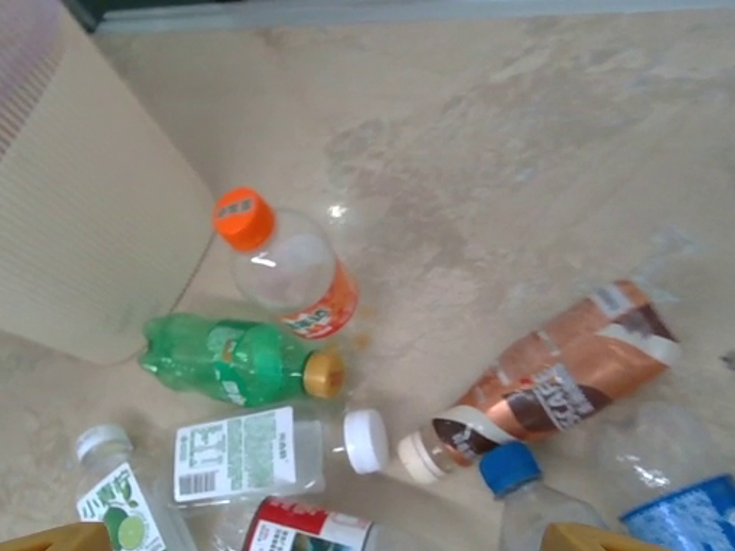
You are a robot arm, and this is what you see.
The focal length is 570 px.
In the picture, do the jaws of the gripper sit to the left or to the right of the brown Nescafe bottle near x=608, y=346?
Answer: left
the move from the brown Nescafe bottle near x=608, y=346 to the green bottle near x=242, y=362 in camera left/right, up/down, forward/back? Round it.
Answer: 20 centimetres left / 1 centimetre down / 9 centimetres forward
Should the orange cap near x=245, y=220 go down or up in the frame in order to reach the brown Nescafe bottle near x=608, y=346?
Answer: down
